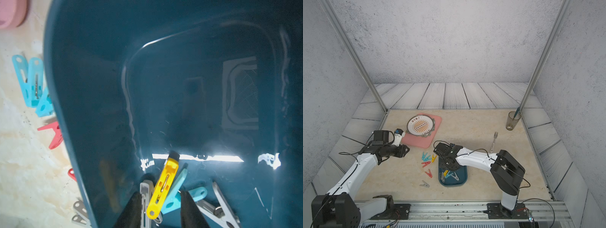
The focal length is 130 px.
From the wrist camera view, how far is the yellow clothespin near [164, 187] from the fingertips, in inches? Something like 1.5in.
